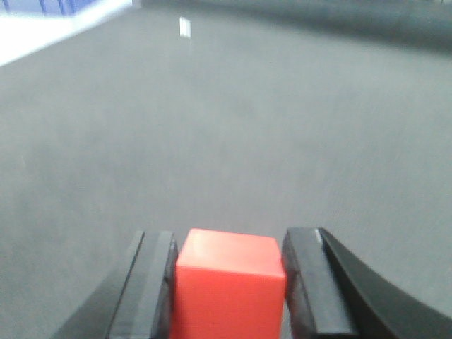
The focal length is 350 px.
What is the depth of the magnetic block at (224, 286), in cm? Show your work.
Physical size ≈ 3.1 cm
Edges: (175, 282), (284, 291)
Size in the image = sqrt((284 - 175)^2 + (291 - 282)^2) = 109 px
Depth = focal length * physical size / size in the image = 350 * 3.1 / 109 = 10.0 cm
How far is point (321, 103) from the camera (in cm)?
62.1
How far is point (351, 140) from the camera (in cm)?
53.6
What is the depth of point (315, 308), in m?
0.08
